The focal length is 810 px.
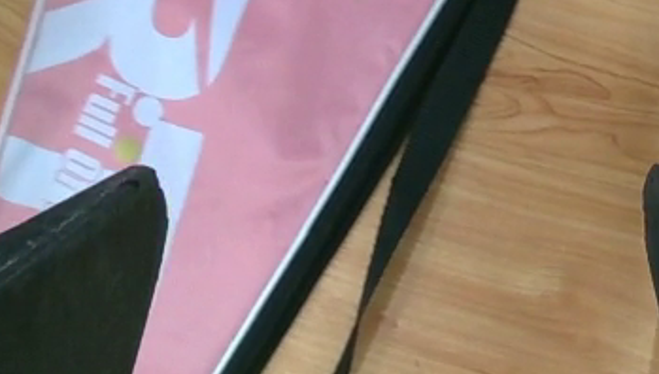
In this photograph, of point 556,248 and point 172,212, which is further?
point 172,212

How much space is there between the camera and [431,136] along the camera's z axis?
1.122ft

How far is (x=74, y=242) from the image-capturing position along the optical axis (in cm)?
11.6

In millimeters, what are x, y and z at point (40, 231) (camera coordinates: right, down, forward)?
(-39, 6, 116)

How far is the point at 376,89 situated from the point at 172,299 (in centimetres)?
12.8

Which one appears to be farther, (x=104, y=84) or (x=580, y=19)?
(x=104, y=84)

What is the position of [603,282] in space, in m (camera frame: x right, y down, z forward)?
(0.111, 0.039, 0.325)

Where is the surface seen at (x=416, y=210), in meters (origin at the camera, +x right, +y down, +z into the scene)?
(0.038, 0.010, 0.345)

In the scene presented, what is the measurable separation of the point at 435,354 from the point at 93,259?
0.246 metres

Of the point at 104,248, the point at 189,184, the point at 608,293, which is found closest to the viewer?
the point at 104,248

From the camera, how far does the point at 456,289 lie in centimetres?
34.4

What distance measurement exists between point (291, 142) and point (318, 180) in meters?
0.020

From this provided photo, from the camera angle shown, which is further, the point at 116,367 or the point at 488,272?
the point at 488,272

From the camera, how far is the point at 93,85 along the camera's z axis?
375 millimetres

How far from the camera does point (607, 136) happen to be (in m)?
0.324

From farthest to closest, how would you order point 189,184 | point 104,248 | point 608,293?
point 189,184, point 608,293, point 104,248

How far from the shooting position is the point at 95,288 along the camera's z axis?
0.124 m

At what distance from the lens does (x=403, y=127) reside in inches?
13.57

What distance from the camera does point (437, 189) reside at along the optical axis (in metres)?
0.346

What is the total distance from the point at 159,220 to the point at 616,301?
229mm

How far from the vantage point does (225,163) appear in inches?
14.23

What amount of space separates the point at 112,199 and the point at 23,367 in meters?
0.034

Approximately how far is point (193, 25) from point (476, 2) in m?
0.127
